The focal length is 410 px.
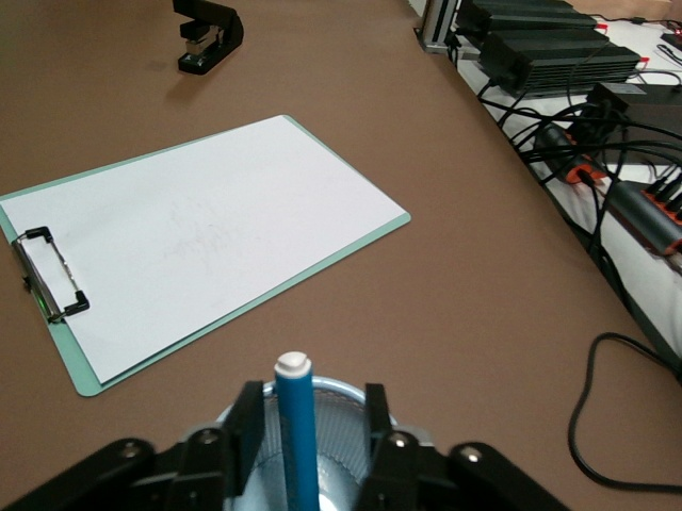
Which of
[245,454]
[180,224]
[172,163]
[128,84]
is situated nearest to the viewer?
[245,454]

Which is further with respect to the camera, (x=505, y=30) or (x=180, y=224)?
(x=505, y=30)

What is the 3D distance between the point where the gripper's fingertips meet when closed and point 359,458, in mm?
51

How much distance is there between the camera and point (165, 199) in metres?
0.379

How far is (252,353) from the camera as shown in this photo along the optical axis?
0.958 ft

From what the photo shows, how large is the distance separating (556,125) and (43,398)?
0.606m

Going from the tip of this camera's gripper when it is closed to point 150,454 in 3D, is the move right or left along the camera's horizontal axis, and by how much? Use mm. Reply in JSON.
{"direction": "left", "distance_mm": 41}

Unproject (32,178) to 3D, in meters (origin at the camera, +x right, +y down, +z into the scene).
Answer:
(-0.288, -0.073, 0.378)

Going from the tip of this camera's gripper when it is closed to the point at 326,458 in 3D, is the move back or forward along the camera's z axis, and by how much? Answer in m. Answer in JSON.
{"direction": "forward", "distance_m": 0.038}

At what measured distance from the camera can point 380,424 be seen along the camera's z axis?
126 mm

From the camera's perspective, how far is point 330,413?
19.1 centimetres

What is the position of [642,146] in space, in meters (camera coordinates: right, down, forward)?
(0.329, -0.123, 0.450)

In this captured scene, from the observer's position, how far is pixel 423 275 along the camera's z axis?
0.365 m

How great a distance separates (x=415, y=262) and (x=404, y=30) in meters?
0.586

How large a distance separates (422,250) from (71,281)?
28.9cm

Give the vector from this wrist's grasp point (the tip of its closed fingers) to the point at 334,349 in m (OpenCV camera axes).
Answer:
(0.004, 0.008, 0.140)

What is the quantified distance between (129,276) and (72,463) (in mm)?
135

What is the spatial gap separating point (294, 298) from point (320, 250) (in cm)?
5.6

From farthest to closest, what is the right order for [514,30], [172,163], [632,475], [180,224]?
[514,30], [172,163], [180,224], [632,475]

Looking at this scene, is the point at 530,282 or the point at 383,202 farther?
the point at 383,202

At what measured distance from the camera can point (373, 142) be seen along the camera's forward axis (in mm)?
497

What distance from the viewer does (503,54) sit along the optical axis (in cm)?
65.1

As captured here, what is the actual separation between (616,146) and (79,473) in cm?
52.5

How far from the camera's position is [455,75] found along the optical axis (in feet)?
2.175

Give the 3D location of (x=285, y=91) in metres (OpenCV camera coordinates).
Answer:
(-0.078, -0.223, 0.551)

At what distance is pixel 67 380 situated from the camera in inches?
10.33

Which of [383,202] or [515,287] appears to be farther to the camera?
[383,202]
